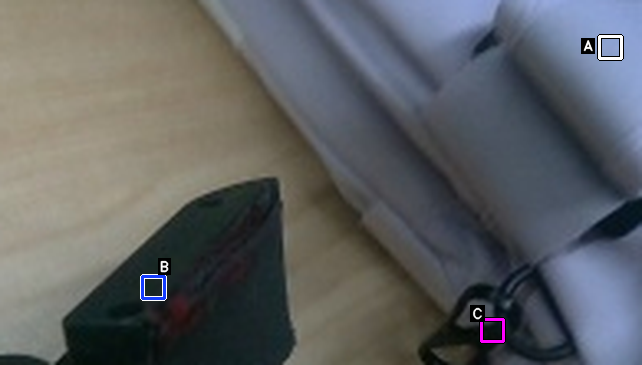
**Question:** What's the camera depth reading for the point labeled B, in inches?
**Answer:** The point labeled B lies at roughly 2.8 inches from the camera.

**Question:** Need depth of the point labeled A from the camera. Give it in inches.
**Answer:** The depth of the point labeled A is 3.1 inches.

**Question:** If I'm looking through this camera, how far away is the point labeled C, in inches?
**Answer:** The z-distance from the camera to the point labeled C is 3.6 inches.

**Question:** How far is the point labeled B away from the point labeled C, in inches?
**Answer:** Straight-line distance, the point labeled B to the point labeled C: 1.7 inches.

